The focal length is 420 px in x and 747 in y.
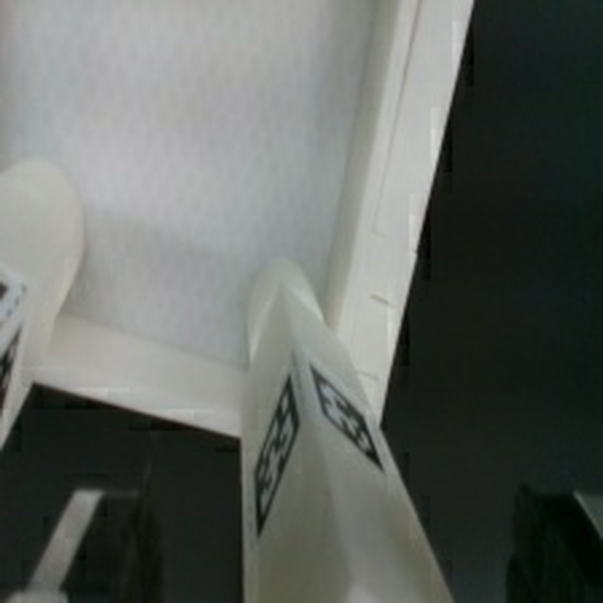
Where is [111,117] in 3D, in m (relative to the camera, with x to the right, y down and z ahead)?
(-0.078, -0.041, 0.172)

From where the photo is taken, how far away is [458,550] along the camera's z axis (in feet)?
0.843

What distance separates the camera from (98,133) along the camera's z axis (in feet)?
0.563

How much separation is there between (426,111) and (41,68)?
0.150 m

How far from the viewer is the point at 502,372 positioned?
0.781 feet

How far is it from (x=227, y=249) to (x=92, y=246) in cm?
5.5

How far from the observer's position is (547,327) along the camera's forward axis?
23.8 cm

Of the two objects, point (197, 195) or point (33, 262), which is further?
point (197, 195)

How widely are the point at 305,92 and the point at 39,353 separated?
0.381 feet

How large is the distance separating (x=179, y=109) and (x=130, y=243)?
1.53 inches

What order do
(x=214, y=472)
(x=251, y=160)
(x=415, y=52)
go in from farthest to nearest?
(x=214, y=472), (x=251, y=160), (x=415, y=52)

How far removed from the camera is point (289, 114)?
186mm

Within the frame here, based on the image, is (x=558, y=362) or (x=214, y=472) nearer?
(x=214, y=472)

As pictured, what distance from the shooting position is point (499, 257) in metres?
0.223

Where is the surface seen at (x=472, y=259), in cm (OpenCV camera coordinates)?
(8.6, -1.1, 22.0)

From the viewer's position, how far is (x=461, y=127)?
20.4 centimetres

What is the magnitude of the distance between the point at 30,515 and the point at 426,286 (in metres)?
0.200

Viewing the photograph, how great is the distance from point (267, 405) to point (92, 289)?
95 mm

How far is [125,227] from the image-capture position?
0.181 meters

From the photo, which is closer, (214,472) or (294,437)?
(294,437)

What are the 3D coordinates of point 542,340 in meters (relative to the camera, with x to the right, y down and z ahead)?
(0.133, 0.014, 0.239)

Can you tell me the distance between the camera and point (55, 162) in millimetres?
170

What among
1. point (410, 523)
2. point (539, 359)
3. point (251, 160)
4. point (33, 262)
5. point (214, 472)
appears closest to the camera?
point (410, 523)
